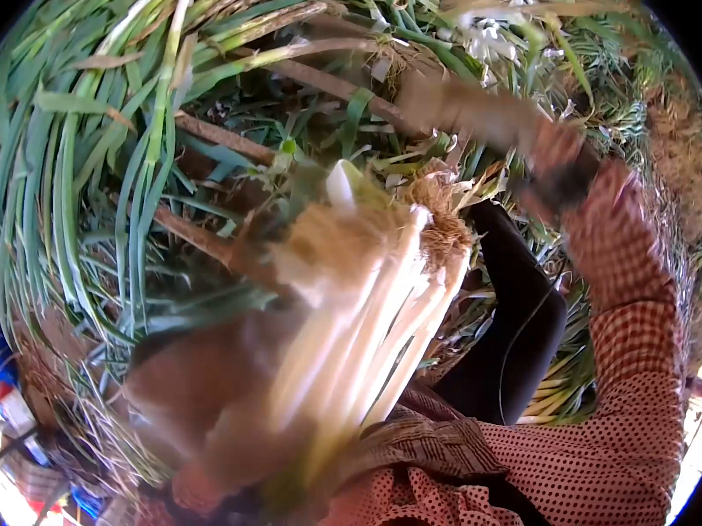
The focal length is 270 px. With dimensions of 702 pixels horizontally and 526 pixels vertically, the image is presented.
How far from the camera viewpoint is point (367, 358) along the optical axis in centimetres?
24.3

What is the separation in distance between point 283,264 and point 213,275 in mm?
518

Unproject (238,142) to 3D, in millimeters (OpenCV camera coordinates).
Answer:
(-178, -197, 377)

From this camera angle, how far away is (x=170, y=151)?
0.324m

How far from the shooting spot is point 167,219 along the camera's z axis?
366 millimetres

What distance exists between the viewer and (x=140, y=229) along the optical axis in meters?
0.358

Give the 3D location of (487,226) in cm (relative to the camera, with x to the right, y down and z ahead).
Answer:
(29.5, -8.1, 52.5)

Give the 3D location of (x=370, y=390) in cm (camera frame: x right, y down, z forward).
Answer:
(2.0, 12.5, 24.6)

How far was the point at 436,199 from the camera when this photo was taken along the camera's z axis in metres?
0.378

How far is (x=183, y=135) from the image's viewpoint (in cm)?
38.4

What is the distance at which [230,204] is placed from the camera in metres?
0.631

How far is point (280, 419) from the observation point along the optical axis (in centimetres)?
21.0

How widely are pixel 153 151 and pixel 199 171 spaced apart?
333mm

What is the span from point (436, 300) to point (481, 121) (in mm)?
194

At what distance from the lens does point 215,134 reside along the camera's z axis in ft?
1.221
